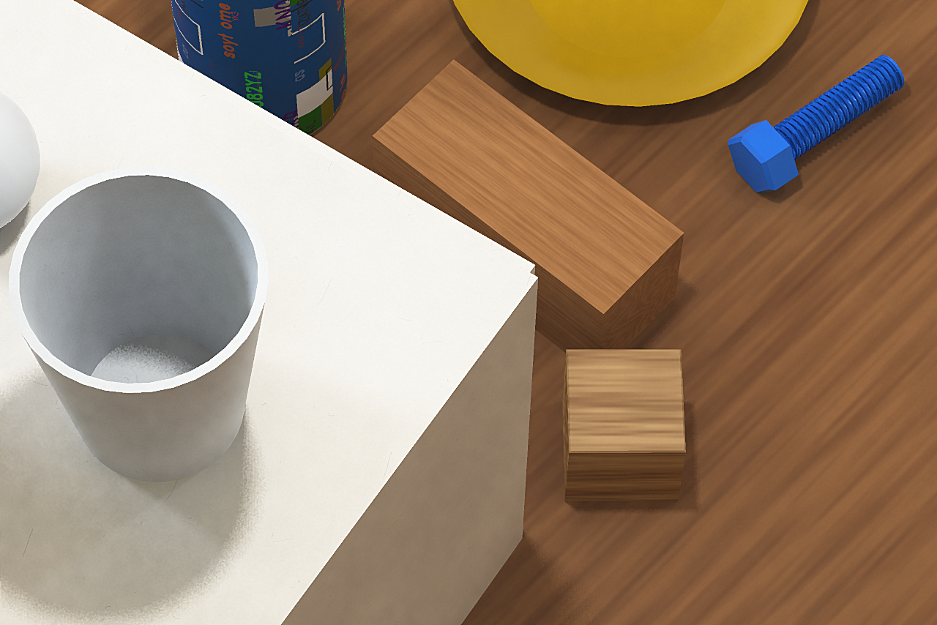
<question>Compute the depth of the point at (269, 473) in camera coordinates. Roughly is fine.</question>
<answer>around 96 cm</answer>
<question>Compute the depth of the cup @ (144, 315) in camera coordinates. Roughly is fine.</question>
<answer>around 97 cm</answer>
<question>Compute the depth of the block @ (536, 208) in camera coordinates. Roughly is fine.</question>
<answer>around 118 cm</answer>
